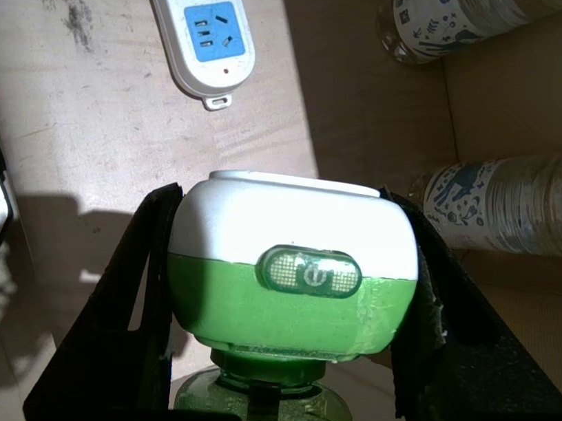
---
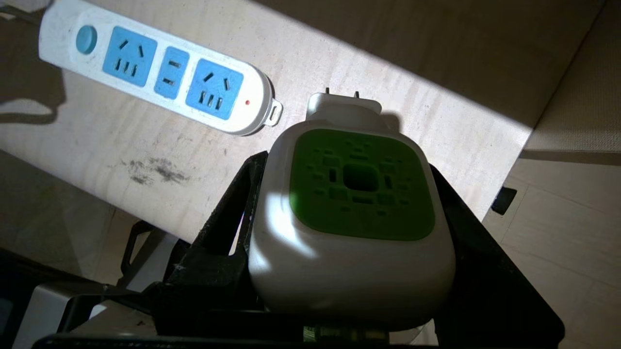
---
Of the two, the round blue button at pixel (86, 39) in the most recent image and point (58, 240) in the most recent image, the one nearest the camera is the round blue button at pixel (86, 39) in the most recent image.
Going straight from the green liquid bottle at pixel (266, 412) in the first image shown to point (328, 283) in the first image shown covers 3 centimeters.
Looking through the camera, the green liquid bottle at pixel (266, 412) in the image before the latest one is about 8 centimeters away.
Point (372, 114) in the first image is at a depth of 37 centimeters.
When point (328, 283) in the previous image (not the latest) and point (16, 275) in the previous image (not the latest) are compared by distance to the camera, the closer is point (328, 283) in the previous image (not the latest).
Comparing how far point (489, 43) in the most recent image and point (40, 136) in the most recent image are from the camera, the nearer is point (489, 43) in the most recent image.
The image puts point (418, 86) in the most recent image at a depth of 23 centimeters.
